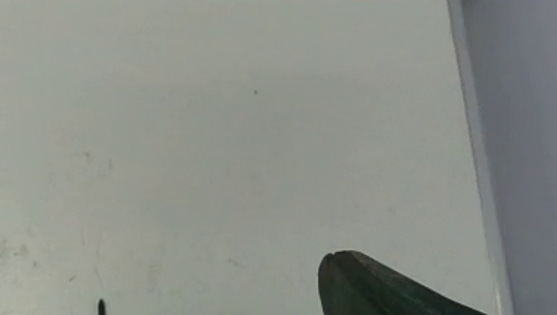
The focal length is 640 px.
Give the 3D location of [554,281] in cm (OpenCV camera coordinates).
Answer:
(18.3, 8.5, 47.5)

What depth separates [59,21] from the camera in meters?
0.43

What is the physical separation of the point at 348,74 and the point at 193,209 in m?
0.15

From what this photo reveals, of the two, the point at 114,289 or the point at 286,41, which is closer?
the point at 114,289

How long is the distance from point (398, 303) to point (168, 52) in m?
0.37

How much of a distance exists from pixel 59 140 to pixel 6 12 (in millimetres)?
102

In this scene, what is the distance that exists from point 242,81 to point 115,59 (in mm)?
91

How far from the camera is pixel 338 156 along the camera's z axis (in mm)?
464

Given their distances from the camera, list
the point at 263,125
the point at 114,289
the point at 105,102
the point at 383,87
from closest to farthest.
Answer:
the point at 114,289 < the point at 105,102 < the point at 263,125 < the point at 383,87

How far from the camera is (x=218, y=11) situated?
47.0cm

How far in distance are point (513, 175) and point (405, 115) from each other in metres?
0.09

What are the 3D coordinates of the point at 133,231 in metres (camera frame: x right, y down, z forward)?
(-0.095, 0.049, 0.408)

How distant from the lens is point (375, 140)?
18.72 inches

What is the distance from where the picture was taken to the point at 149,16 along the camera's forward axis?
454 millimetres

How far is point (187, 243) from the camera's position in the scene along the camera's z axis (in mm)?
417

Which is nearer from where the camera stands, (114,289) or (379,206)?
(114,289)

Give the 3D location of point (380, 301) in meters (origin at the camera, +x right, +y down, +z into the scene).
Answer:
(0.017, 0.025, 0.117)

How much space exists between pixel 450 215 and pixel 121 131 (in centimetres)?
23.5

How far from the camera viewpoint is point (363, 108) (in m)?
0.48

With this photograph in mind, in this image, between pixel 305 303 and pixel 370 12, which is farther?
pixel 370 12

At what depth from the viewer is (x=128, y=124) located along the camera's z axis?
0.43 metres

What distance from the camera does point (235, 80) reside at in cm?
45.8

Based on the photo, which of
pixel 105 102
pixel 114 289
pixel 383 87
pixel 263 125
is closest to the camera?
pixel 114 289
